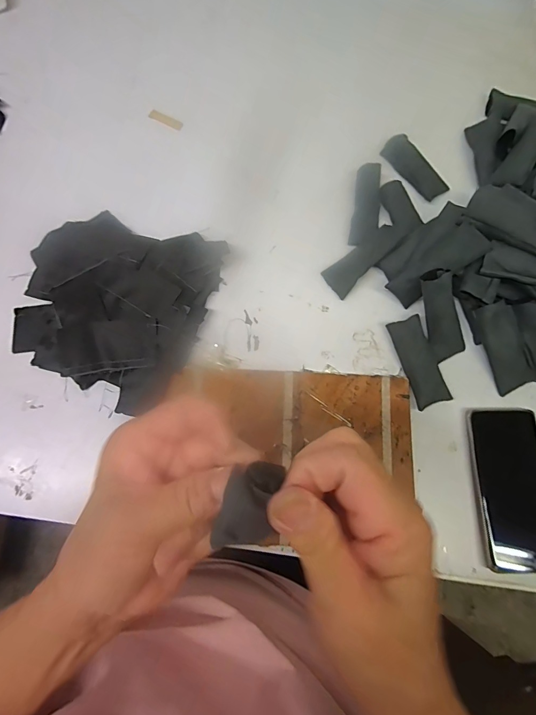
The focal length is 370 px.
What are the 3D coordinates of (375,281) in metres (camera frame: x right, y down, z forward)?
(0.133, -0.095, 0.452)

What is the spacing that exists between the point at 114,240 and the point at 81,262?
0.05 metres

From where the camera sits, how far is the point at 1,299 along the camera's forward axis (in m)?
0.43

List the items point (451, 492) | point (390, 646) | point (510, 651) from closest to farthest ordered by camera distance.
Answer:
point (390, 646), point (451, 492), point (510, 651)

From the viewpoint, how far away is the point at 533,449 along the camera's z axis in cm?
40.9

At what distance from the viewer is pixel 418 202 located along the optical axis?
0.47m

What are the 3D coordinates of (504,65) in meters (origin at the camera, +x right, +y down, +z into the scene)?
(0.354, -0.438, 0.545)

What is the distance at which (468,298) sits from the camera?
413mm

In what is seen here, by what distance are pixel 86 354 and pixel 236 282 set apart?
0.19m

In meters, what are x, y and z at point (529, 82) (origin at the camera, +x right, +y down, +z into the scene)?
(0.385, -0.406, 0.536)

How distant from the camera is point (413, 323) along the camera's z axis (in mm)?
427

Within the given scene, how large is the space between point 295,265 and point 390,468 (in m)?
0.26

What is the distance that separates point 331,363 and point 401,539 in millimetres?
297

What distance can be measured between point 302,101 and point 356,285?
1.007 feet

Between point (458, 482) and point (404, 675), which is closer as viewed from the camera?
point (404, 675)

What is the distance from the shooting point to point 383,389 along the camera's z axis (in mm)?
413

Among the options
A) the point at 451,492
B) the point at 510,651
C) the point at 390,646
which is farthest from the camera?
the point at 510,651

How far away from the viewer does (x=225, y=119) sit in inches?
20.36

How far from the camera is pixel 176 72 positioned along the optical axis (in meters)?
0.53

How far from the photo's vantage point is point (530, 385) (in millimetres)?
430

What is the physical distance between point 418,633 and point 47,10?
2.791 ft

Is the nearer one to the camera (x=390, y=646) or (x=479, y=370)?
(x=390, y=646)

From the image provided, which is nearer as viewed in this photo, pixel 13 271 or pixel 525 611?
pixel 13 271
